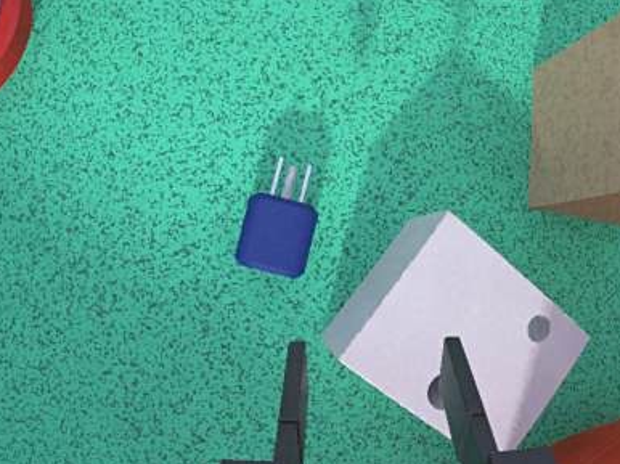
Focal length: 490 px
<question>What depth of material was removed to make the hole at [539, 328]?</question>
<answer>About 0.009 m</answer>
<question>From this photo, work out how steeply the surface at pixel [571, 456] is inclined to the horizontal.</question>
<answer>About 70 deg</answer>
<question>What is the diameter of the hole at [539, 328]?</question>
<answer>About 0.012 m</answer>
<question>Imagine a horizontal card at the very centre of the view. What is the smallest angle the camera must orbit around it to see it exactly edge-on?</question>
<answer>About 83 deg</answer>
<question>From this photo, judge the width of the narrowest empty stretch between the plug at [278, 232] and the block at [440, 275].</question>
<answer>About 0.026 m</answer>
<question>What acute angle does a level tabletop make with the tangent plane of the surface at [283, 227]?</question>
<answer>About 0 deg</answer>
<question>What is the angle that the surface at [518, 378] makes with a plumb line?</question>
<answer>About 90 deg</answer>
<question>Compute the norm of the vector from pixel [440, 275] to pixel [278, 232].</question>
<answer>About 0.068 m</answer>
